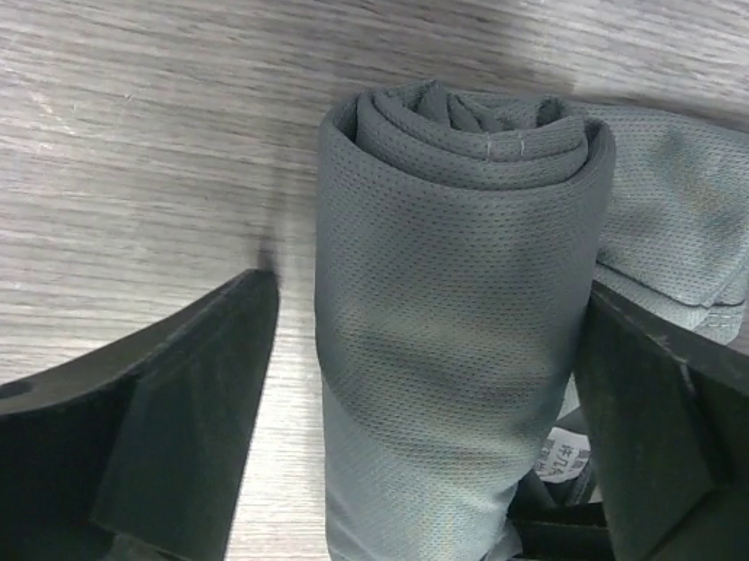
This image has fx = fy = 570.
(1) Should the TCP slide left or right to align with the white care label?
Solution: Right
